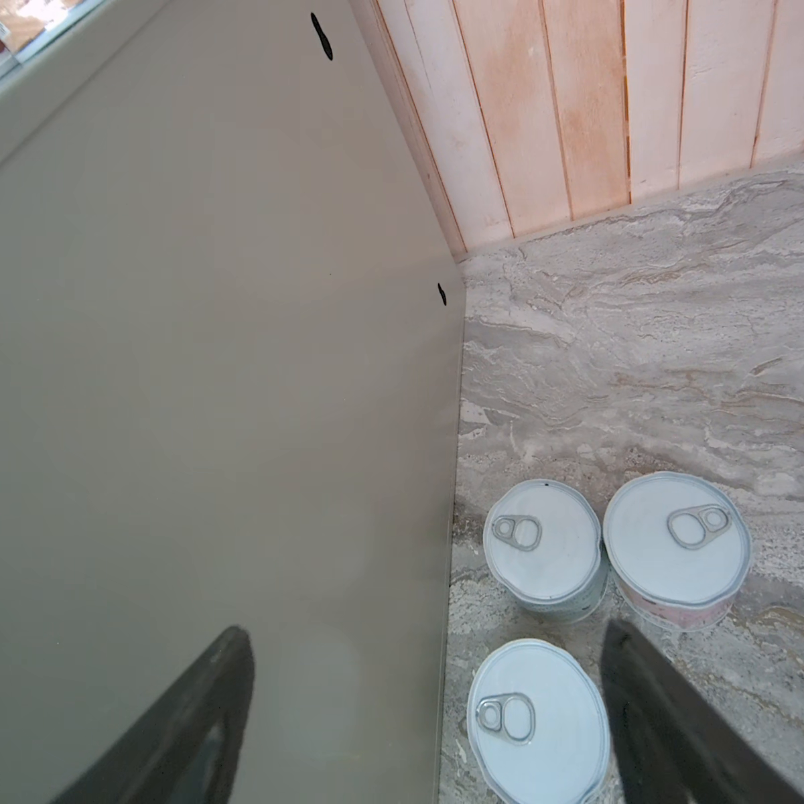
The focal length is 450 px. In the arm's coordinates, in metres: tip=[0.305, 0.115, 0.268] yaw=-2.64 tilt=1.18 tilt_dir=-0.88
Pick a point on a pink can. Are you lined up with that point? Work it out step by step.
Pink can: at (675, 534)
Going straight down, the gripper lands at: (566, 723)
Offset right in the picture ≈ 0.080 m
Offset up in the picture ≈ 0.082 m
Picture right, in the arm's axes = (cos(yaw), sin(yaw)) = (cos(-2.64), sin(-2.64)) = (-0.877, -0.481)
Picture up, in the arm's axes = (-sin(yaw), cos(yaw)) = (0.481, -0.877)
Move = offset right × picture right + offset up × picture up = 0.080 × (-0.877, -0.481) + 0.082 × (0.481, -0.877) = (-0.031, -0.110) m
Target = tip + move = (0.305, 0.115) + (-0.031, -0.110) = (0.274, 0.005) m
Length of the move = √((-0.031)² + (-0.110)²) = 0.114 m
Lined up (within 0.02 m)? 0.114 ≥ 0.02, so no
